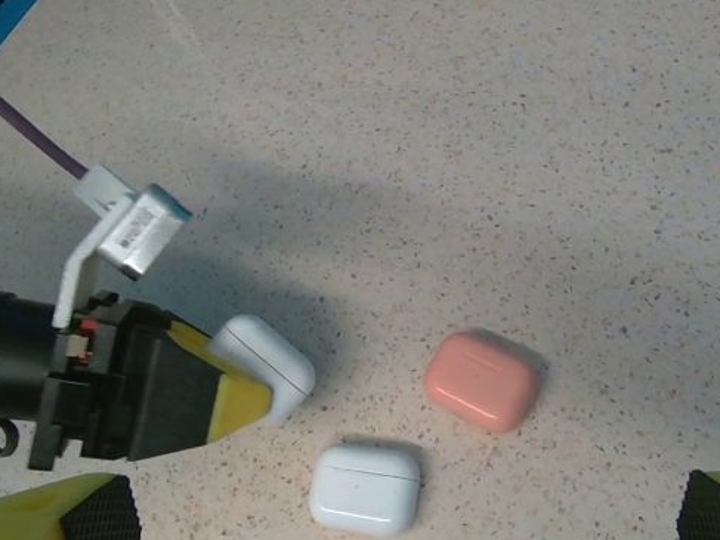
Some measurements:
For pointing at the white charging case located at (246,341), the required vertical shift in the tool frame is down.
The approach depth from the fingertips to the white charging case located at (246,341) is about 20.2 cm.
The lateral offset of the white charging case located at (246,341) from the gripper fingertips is 8.6 cm left.
